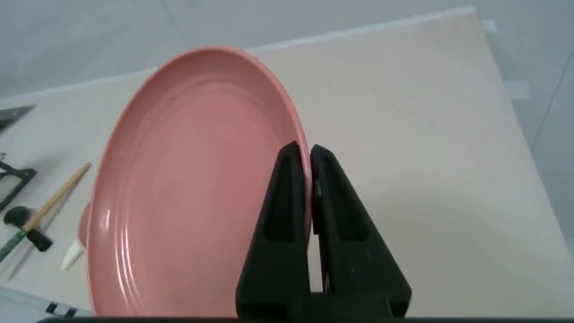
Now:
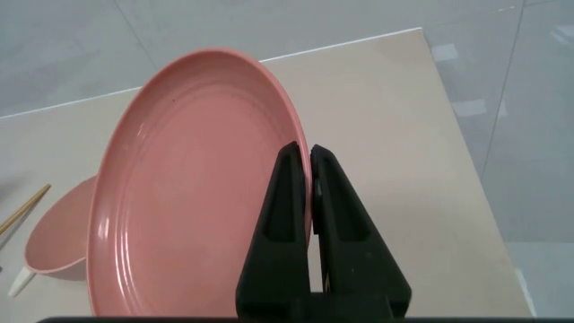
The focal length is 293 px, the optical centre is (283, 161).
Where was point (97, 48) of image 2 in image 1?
[128, 25]
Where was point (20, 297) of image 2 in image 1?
[72, 271]
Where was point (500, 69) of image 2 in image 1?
[557, 54]
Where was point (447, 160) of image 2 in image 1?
[504, 159]
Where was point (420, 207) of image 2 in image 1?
[474, 209]
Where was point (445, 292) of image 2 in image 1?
[504, 302]
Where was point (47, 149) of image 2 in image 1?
[82, 126]
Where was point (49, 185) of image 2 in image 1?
[90, 163]
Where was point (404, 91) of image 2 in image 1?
[454, 81]
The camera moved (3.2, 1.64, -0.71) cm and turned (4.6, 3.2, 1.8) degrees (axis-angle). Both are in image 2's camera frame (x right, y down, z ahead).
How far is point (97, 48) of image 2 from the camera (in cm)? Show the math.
Match in image 1: (128, 25)
Lens distortion: small
With the camera's turn undone = (128, 25) rotated by (-4.6, -3.2, -1.8) degrees = (108, 54)
Parallax in x = 108 − 97 = 11 px
Pixels from centre = 108 − 283 = -175 px
Depth = (focal length × move right − pixels from centre × move ahead) / parallax = (293 × 3.2 − (-175) × (-0.71)) / 11 = (937.6 − 124.25) / 11 = 813.35 / 11 = 73.9 cm
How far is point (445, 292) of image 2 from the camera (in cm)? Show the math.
Match in image 1: (504, 302)
Lens distortion: small
With the camera's turn undone = (504, 302) rotated by (-4.6, -3.2, -1.8) degrees = (492, 319)
Parallax in x = 492 − 445 = 47 px
Pixels from centre = 492 − 283 = 209 px
Depth = (focal length × move right − pixels from centre × move ahead) / parallax = (293 × 3.2 − 209 × (-0.71)) / 47 = (937.6 − (-148.39)) / 47 = 1085.99 / 47 = 23.1 cm
